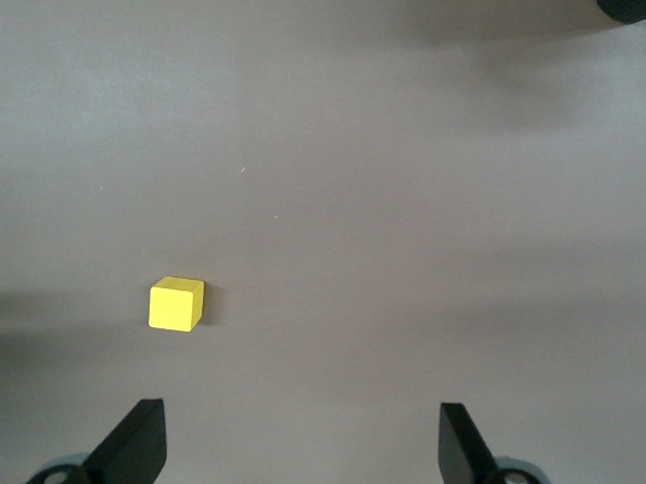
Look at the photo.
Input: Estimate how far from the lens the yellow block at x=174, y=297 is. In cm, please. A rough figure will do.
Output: 53 cm
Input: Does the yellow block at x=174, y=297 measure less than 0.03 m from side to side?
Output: no
